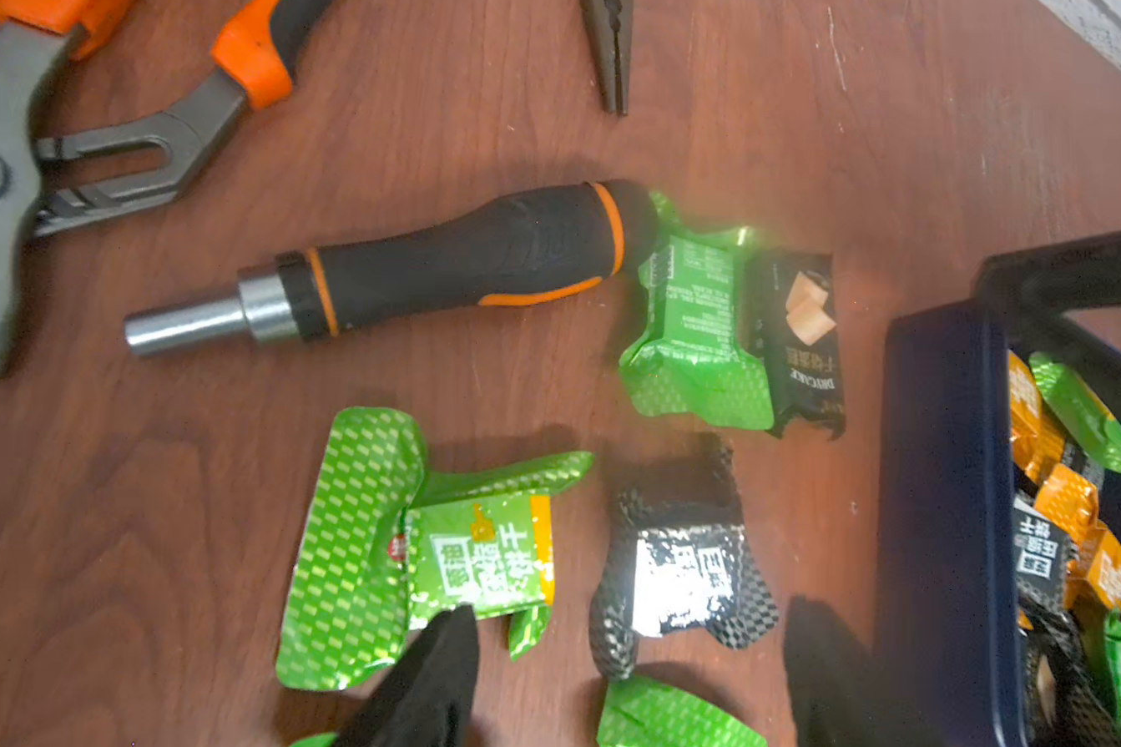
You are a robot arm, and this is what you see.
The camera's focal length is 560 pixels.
Can you estimate how long the black screwdriver handle seen at <551, 239> is? Looks like 11.5 centimetres.
How far does the black screwdriver handle seen at <551, 239> lie from the point of view of this shot? Somewhere near 17.7 centimetres.
How far is the green packet seen at <689, 368> from where the picture was taken? Depth: 21.1 centimetres.
